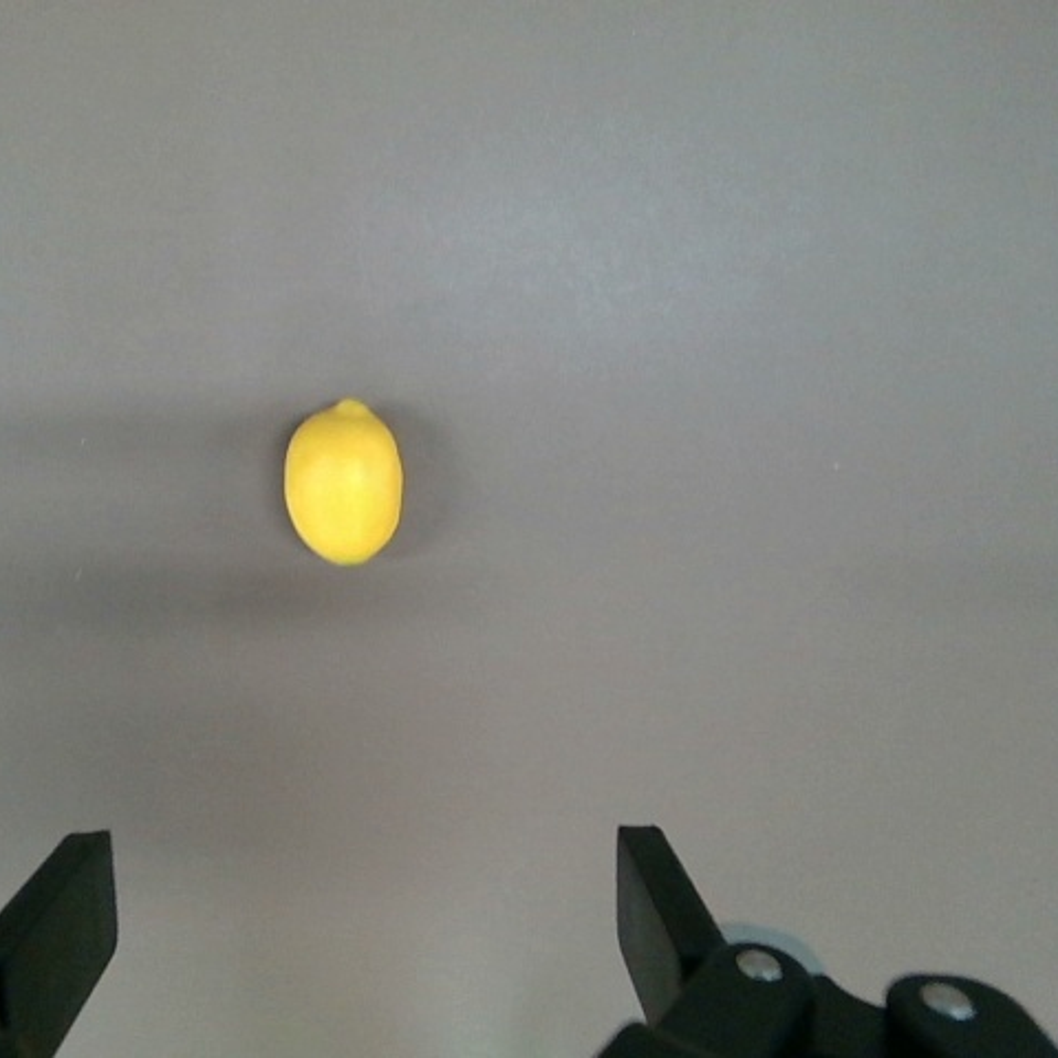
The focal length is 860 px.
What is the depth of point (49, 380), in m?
0.49
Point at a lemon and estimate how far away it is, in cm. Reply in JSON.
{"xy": [340, 461], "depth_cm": 45.5}
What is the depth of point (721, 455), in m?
0.50
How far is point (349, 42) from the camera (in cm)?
45.0
